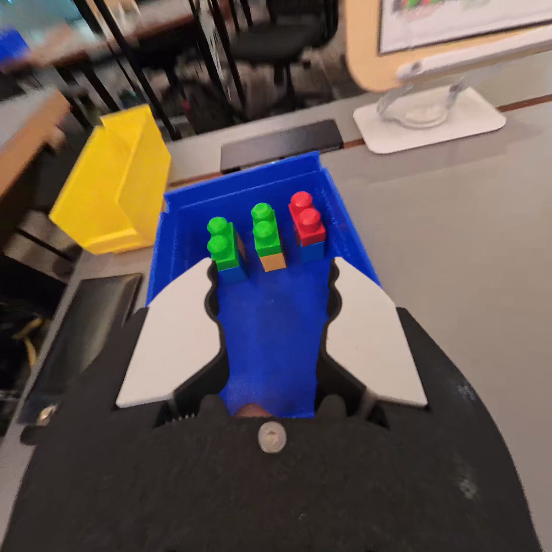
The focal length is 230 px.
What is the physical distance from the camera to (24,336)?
1.242 meters

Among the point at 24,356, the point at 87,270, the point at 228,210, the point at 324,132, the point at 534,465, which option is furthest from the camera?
the point at 24,356

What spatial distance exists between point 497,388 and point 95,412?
319mm

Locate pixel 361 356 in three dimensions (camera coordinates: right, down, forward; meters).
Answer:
(0.026, 0.025, 0.070)

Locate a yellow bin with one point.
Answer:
(113, 194)

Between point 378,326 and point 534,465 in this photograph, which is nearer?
point 378,326

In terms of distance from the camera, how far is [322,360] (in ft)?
0.238

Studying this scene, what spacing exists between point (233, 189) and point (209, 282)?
0.818ft

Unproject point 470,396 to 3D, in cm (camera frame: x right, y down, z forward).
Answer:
(5.1, 3.1, 6.0)

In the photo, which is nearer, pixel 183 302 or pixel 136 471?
pixel 136 471

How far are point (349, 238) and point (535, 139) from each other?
406mm

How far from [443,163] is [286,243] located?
11.51 inches

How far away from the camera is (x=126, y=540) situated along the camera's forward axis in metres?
0.037

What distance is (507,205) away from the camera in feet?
1.049

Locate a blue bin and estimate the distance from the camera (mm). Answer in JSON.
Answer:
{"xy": [179, 239], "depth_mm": 308}

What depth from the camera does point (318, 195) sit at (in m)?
0.320

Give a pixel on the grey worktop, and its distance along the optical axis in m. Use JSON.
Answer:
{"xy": [448, 239], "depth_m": 0.312}

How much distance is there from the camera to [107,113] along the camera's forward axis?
2.300 m

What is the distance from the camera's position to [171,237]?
294 millimetres

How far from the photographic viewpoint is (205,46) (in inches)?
64.91
